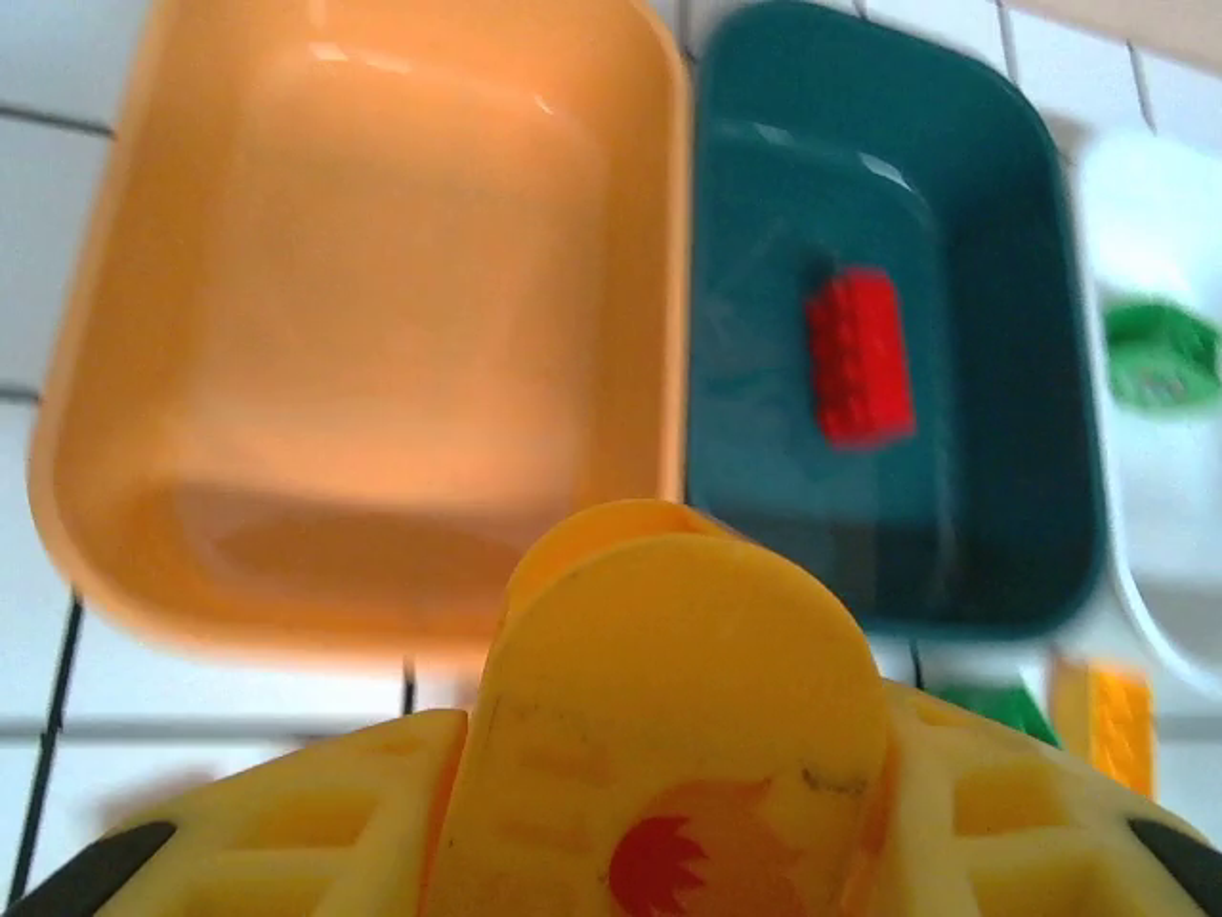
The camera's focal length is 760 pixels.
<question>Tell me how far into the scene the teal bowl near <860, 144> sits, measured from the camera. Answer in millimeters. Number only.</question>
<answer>350</answer>
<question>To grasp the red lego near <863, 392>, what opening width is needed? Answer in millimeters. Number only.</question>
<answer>36</answer>
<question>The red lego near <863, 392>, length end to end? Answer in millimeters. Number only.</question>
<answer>71</answer>
